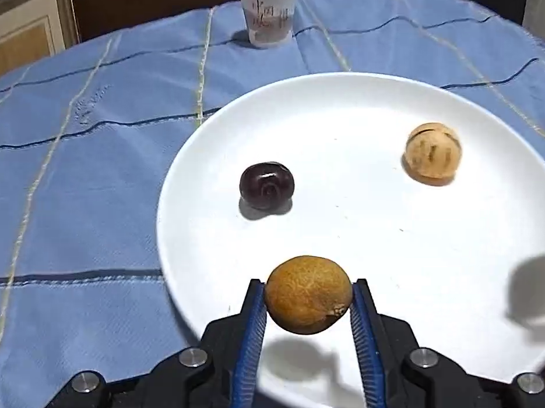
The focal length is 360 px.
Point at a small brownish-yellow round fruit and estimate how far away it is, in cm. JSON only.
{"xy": [307, 295], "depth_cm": 10.8}
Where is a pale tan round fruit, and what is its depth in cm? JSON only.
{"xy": [432, 153], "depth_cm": 22.6}
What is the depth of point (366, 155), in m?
0.258
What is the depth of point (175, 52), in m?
0.404
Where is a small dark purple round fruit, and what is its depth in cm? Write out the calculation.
Pixel: (266, 186)
Edge pixels: (239, 188), (294, 188)
Size in pixels = 294 - 239 = 55 px
Real size ≈ 3.2 cm
Distance from the camera = focal length * real size / size in pixels = 360 * 3.2 / 55 = 20.9 cm
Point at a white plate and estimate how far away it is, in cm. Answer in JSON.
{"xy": [498, 145], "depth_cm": 24.4}
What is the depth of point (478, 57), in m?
0.393
